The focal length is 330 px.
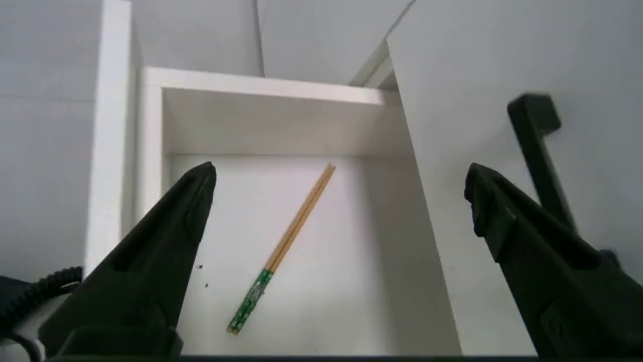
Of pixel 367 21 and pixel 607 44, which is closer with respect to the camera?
pixel 607 44

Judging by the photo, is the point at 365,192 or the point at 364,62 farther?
the point at 365,192

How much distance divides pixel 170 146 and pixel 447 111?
278 millimetres

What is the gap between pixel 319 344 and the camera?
1.176ft

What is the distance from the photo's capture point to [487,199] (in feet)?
0.335

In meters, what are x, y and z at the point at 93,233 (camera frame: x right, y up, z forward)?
(-0.120, -0.028, 0.176)

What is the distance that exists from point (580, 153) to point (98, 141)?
10.35 inches

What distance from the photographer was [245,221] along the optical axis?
37.7 centimetres

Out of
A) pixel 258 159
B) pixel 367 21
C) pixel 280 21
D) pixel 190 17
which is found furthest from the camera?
pixel 190 17

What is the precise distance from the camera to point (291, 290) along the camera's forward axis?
0.369 m

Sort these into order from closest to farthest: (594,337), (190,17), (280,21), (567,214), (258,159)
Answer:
1. (594,337)
2. (567,214)
3. (258,159)
4. (280,21)
5. (190,17)

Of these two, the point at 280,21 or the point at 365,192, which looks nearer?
the point at 365,192

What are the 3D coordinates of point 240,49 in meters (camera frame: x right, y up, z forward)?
(-0.194, 0.340, 0.835)

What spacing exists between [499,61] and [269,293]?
30.4cm

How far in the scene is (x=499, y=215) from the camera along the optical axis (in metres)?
0.096

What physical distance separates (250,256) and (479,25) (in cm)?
30.5

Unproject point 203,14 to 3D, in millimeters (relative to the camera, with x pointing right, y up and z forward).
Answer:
(-290, 433, 836)

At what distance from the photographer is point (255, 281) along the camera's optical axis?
0.359 meters

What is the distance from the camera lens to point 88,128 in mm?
674

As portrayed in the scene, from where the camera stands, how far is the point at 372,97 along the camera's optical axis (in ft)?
1.047

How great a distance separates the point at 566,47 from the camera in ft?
0.541

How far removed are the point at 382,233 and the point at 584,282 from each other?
0.356 meters

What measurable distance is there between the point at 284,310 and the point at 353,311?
0.268 feet
